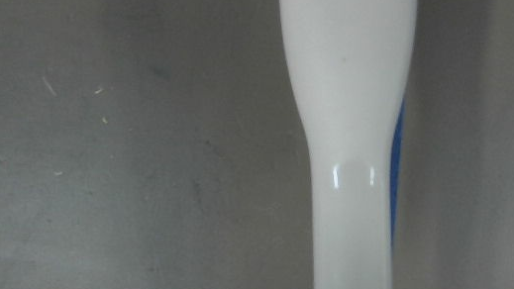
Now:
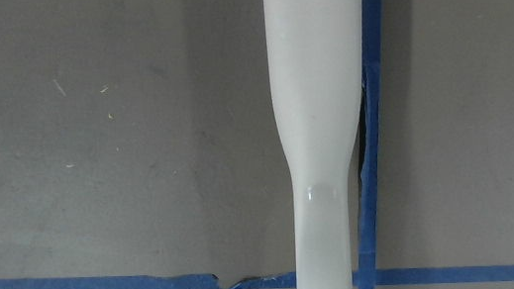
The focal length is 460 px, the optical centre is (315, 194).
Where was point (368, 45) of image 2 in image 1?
hidden
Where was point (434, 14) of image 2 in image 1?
[468, 21]
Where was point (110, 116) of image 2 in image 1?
[104, 120]
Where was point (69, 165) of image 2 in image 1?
[58, 172]
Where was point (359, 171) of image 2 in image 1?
hidden
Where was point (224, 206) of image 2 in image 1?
[227, 223]
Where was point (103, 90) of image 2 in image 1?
[97, 91]
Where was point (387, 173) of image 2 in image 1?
[408, 194]
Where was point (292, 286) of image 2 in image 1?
out of view
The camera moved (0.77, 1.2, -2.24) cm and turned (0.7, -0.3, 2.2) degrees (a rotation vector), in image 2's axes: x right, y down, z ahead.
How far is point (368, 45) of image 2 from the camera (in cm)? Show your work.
Match in image 1: hidden, so can't triangulate
Depth by eye ≈ 23.1 cm
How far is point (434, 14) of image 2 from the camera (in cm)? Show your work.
Match in image 1: (468, 21)
Lens distortion: small
Without the rotation = (468, 21) rotated by (-0.7, 0.3, -2.2) degrees = (463, 21)
Shift in x = 463 - 434 = 29 px
Pixels from centre = 463 - 315 = 148 px
Depth = (focal length × move right - pixels from centre × move ahead) / shift = (460 × 0.77 - 148 × (-2.24)) / 29 = (354.2 - (-331.52)) / 29 = 685.72 / 29 = 23.6 cm
